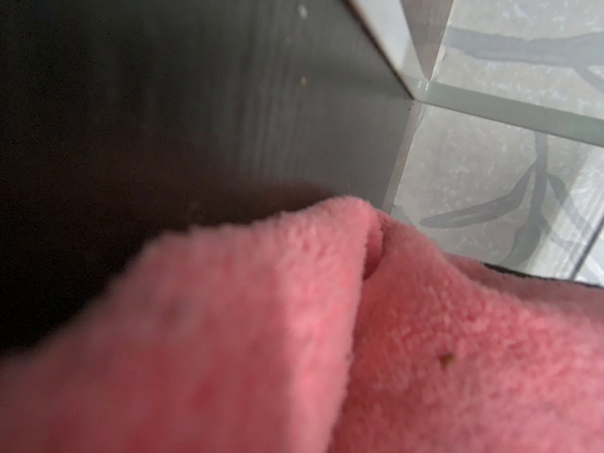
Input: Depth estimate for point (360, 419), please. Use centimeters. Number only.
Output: 6.4
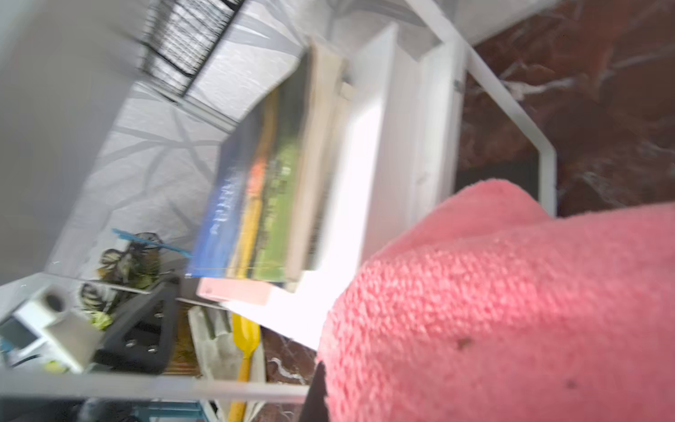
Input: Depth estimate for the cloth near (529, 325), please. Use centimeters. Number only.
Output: 6.4
